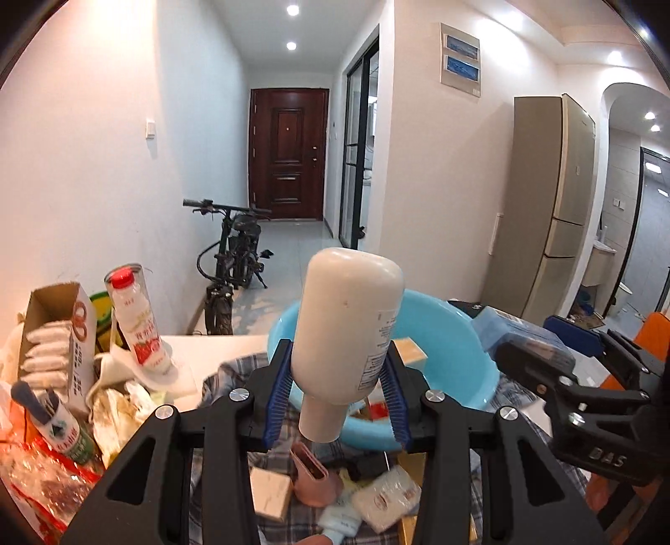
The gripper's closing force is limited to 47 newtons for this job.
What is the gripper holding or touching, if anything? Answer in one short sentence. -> The gripper is holding a white bottle upside down.
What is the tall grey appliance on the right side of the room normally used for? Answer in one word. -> Refrigeration
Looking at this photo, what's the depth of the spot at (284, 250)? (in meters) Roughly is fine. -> 2.89 meters.
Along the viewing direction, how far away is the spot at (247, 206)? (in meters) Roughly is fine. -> 3.62 meters from the camera.
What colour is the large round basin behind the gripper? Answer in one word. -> Blue
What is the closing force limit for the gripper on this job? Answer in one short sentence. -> The closing force limit is 47 newtons.
